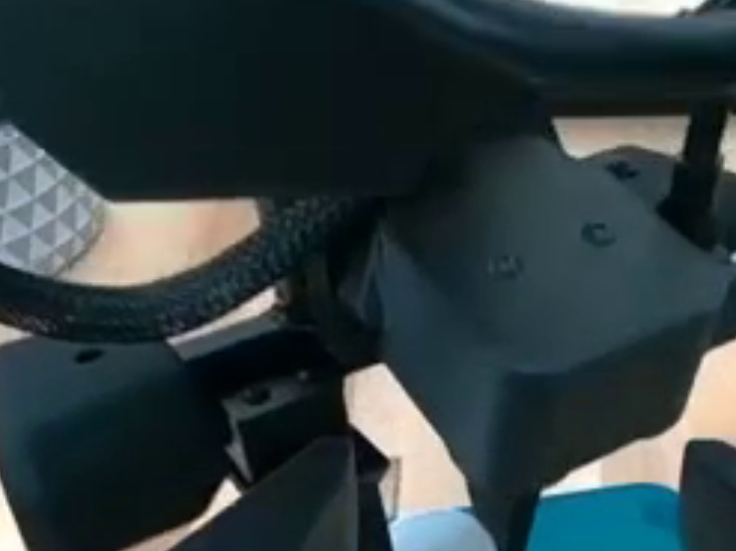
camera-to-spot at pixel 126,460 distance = 181 mm.
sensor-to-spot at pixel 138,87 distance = 109 mm.
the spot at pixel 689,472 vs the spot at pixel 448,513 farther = The spot at pixel 448,513.
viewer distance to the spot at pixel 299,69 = 109 mm.
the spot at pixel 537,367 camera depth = 145 mm.
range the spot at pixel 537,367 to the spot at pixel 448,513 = 138 mm.
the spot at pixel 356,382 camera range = 470 mm.
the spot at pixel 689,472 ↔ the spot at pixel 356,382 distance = 374 mm.
